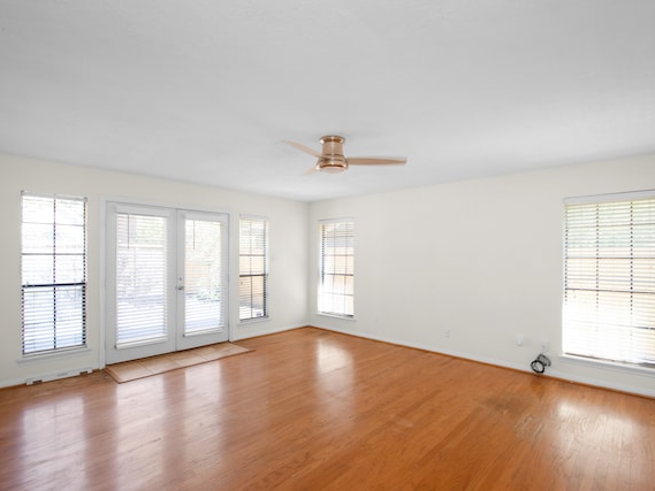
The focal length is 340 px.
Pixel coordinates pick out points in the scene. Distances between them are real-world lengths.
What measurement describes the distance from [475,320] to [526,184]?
1945 mm

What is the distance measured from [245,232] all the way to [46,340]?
3016 millimetres

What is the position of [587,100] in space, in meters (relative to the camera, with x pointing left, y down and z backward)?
(-1.80, -1.00, -2.29)

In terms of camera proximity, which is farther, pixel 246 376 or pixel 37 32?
pixel 246 376

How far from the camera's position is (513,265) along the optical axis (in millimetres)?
4384

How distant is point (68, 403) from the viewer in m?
3.49

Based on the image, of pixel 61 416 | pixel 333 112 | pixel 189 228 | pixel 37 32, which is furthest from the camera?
pixel 189 228

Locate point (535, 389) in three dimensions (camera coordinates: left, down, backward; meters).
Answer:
(-2.33, 1.61, -3.71)

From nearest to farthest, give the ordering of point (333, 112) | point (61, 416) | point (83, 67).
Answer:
point (83, 67) → point (333, 112) → point (61, 416)

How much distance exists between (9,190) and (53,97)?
2278mm

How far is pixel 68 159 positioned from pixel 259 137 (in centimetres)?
255

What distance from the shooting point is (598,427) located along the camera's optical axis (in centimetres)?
288

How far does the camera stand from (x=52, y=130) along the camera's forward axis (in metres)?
3.08

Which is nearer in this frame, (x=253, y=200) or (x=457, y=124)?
(x=457, y=124)

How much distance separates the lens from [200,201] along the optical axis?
5.46 metres

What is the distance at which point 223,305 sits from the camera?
5.76 metres

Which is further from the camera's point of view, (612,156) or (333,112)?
(612,156)

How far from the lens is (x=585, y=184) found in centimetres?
385

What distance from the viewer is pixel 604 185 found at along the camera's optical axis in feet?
12.2

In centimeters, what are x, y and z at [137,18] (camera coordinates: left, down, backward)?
(85, -102, -157)

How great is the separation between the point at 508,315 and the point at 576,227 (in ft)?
4.48

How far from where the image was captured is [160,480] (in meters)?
2.27

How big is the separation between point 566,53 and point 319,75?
1343mm
